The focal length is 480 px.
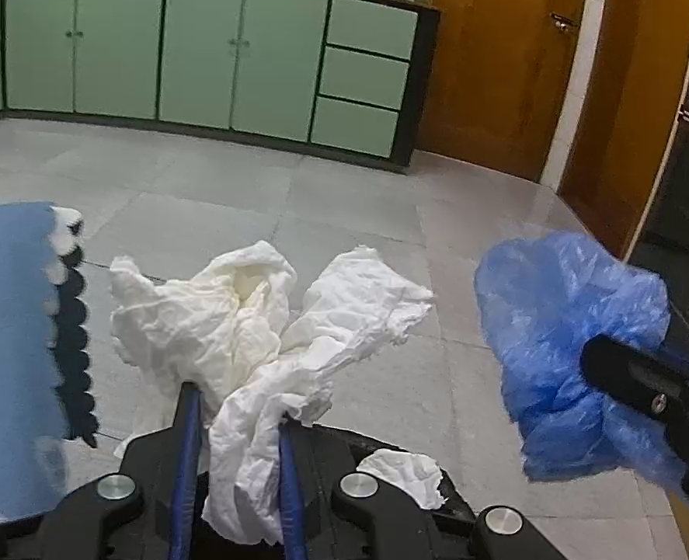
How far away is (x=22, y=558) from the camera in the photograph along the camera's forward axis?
5.4 centimetres

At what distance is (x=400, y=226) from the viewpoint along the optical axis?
1664 millimetres

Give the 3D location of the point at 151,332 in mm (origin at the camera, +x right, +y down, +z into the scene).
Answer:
(-48, 14, 112)

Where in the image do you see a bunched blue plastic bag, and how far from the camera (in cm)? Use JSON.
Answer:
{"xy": [554, 342], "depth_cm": 16.5}

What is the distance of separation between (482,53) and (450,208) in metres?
1.05

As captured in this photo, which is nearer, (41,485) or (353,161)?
(41,485)

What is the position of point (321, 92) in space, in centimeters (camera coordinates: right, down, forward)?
(-7.6, -80.7, 195.6)

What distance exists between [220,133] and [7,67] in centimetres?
124.2

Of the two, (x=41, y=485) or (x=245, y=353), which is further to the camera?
(x=41, y=485)

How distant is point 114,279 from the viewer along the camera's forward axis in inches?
4.49

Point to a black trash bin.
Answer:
[457, 509]

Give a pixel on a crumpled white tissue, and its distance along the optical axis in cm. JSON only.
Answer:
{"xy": [266, 319], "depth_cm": 11.9}

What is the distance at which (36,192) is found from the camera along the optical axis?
1.35 m

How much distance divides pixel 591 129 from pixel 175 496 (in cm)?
284.6

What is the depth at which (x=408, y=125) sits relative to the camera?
2021mm

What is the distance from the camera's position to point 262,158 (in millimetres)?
1965

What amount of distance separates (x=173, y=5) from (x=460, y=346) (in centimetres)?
178.3

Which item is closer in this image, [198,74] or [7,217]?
[7,217]

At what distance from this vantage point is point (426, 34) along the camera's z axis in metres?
1.81

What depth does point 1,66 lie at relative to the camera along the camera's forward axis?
180.4cm
